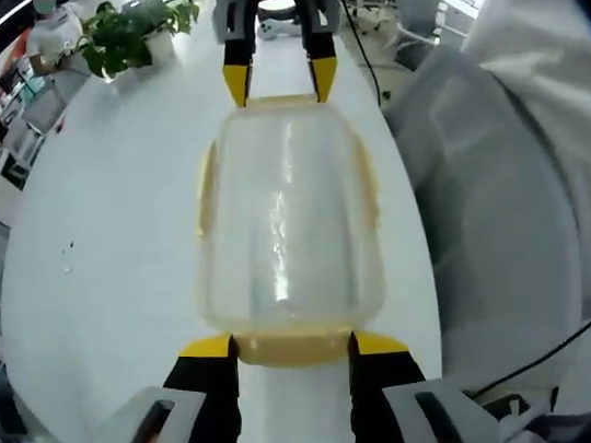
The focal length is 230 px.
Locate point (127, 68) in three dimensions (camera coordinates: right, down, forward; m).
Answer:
(-0.511, -0.474, 0.451)

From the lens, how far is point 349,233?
0.20 metres

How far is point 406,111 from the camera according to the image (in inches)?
12.62

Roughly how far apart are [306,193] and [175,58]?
0.67 meters

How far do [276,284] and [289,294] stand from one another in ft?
0.04

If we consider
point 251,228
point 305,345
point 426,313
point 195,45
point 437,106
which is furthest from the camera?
point 195,45

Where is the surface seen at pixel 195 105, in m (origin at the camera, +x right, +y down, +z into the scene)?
(-0.196, -0.229, 0.387)

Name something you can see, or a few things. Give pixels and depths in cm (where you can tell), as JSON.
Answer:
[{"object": "grey mesh chair", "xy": [483, 214]}, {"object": "clear plastic food container", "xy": [288, 226]}, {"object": "yellow latch", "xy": [206, 190]}, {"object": "potted plant", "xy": [130, 30]}, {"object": "white table", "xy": [100, 247], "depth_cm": 27.8}]

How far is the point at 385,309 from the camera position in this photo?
0.23m

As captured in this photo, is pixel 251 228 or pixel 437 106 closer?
pixel 251 228

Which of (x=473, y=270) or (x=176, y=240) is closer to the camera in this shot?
(x=473, y=270)

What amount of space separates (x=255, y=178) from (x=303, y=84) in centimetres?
28.9

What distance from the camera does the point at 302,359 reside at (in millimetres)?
106

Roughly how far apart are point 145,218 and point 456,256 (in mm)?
434

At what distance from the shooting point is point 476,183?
221 mm

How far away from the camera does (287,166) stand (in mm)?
212

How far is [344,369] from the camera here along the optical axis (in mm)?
210

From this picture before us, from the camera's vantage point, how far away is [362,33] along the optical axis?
1.88m
